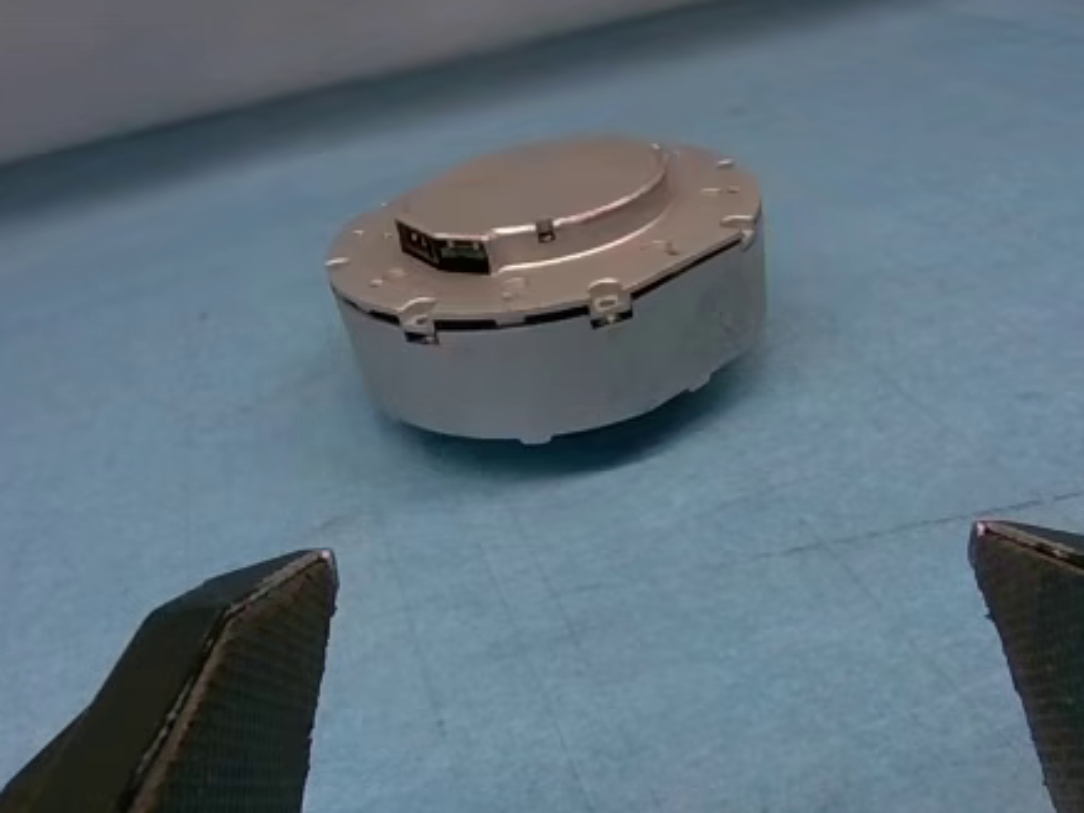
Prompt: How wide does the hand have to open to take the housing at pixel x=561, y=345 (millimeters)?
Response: 88 millimeters

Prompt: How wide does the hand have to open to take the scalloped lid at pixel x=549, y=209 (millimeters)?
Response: 87 millimeters

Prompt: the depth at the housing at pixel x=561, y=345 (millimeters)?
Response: 185 millimeters

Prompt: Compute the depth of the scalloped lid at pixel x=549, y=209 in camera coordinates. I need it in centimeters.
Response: 19.5 centimeters

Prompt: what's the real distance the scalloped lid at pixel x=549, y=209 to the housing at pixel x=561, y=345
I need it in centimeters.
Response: 3.0 centimeters

